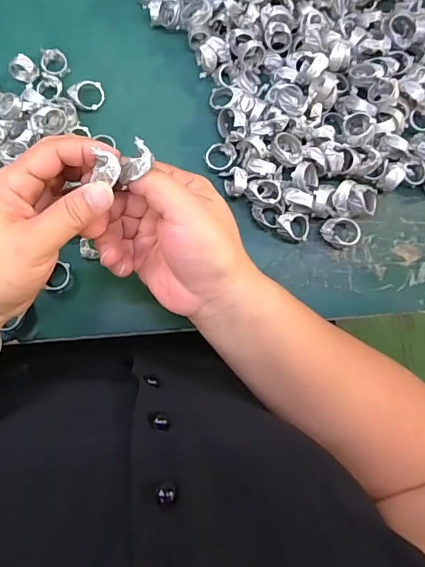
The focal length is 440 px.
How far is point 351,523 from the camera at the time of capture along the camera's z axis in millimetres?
236

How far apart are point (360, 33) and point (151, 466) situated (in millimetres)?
388

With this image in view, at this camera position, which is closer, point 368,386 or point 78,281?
point 368,386

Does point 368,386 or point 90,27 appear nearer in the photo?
point 368,386

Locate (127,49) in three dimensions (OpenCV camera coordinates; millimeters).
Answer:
(-84, -230, 379)

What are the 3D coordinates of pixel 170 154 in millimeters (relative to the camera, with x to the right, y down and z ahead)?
(-40, -122, 378)

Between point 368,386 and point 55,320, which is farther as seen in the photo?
point 55,320

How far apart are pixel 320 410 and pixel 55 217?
0.644 ft

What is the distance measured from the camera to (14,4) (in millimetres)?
370

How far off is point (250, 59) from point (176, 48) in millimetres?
73

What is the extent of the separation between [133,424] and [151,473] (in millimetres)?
28

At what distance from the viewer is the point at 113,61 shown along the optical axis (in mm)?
376

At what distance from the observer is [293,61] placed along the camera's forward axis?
1.218ft

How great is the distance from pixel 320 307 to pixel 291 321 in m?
0.112

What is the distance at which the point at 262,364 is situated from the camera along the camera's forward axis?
0.951ft

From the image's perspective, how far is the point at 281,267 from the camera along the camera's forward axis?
383 millimetres

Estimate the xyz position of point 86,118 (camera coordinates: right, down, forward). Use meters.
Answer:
(-0.116, -0.153, 0.362)

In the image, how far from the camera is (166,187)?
250mm

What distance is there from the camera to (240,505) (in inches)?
8.89

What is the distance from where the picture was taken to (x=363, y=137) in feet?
1.204

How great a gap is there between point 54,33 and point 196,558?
16.51 inches
